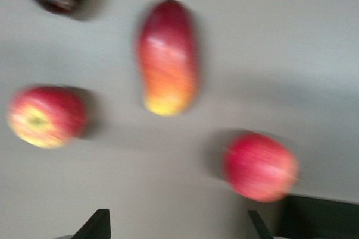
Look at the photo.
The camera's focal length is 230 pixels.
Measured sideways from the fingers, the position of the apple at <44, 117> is 14.9 centimetres left.
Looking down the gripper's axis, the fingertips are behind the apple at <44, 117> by 8.8 centimetres.
